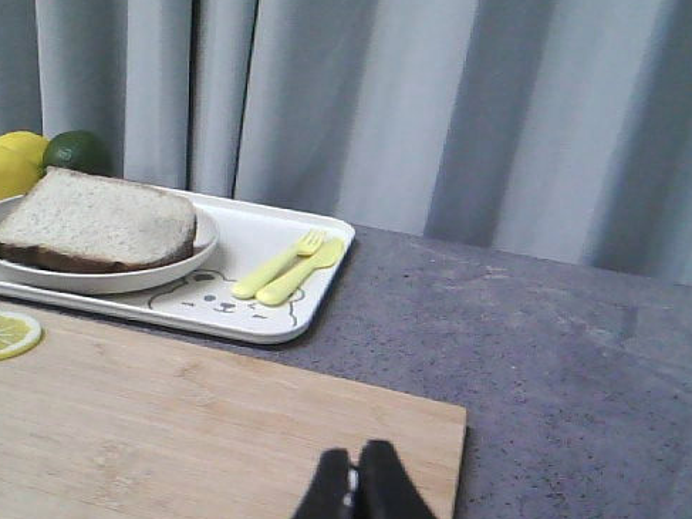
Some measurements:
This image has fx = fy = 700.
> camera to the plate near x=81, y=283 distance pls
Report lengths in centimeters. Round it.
Close to 51 cm.
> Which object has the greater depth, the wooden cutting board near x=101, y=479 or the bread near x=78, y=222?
the bread
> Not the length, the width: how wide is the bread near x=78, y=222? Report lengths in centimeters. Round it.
That'd be about 14 cm.
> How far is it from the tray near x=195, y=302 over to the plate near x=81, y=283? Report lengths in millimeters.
83 mm
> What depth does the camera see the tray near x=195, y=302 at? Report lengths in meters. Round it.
0.54 m.
